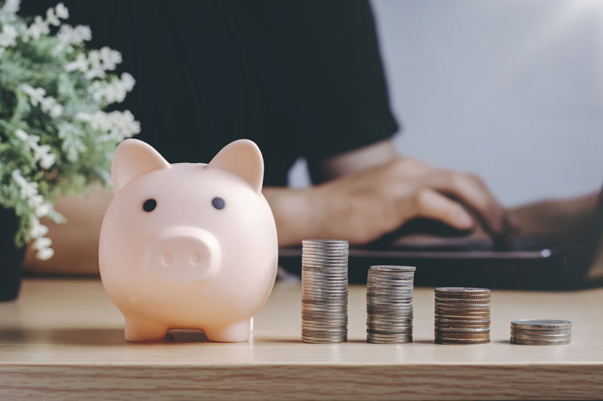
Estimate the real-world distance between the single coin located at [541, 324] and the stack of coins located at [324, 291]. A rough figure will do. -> Approx. 0.10m
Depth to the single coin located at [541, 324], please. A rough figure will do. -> Approx. 0.49m
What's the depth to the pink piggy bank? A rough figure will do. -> Approx. 0.46m
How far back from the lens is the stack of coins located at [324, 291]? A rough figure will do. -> Approx. 0.48m
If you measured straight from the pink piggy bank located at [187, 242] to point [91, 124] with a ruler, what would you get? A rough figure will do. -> Approx. 0.19m
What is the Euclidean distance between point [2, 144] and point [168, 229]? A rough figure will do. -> Approx. 0.17m
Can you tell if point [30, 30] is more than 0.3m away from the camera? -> Yes
